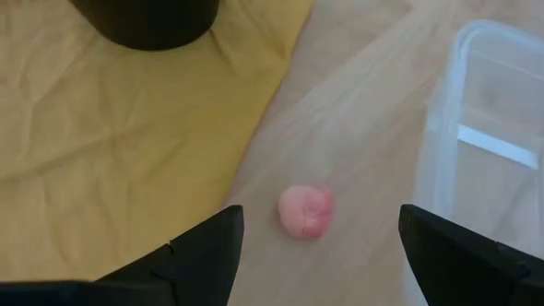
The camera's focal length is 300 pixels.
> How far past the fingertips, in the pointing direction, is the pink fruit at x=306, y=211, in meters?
The pink fruit at x=306, y=211: 0.040 meters.
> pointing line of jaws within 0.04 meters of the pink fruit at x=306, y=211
yes
